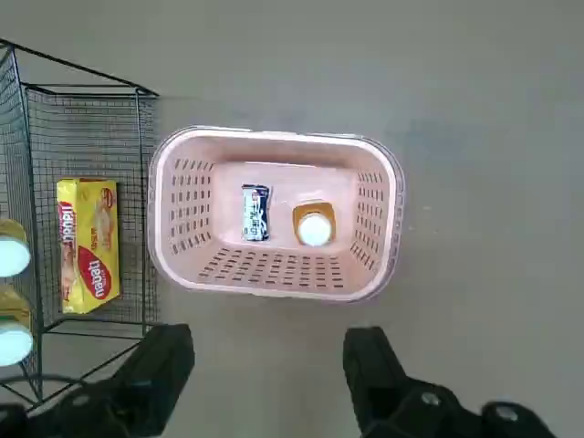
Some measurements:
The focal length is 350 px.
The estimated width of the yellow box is 91mm.
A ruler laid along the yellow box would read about 203mm.
